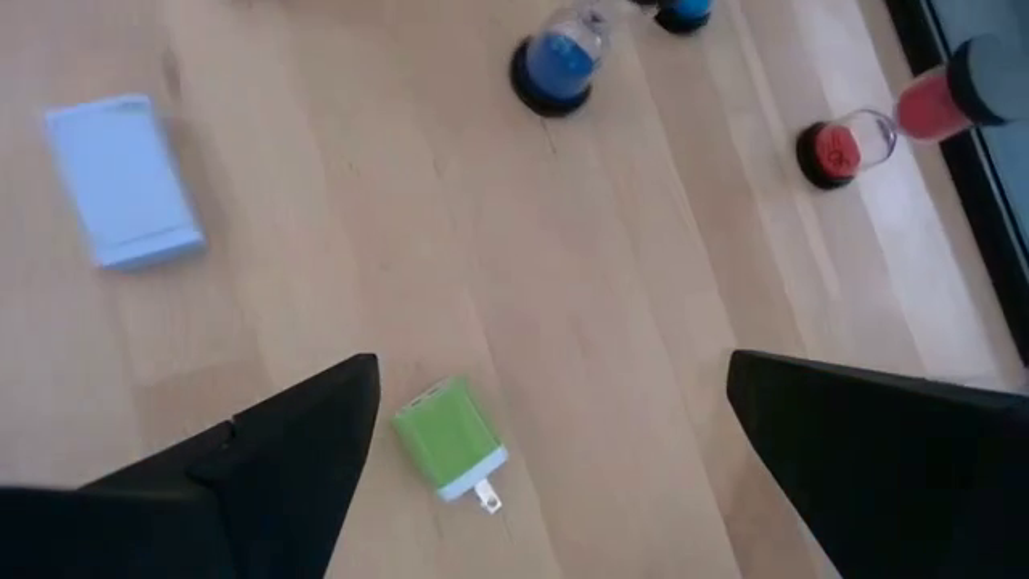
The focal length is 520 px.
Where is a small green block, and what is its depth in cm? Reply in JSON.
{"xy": [446, 438], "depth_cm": 20.1}
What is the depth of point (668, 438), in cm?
26.8
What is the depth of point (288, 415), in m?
0.07
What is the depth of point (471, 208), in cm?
25.3
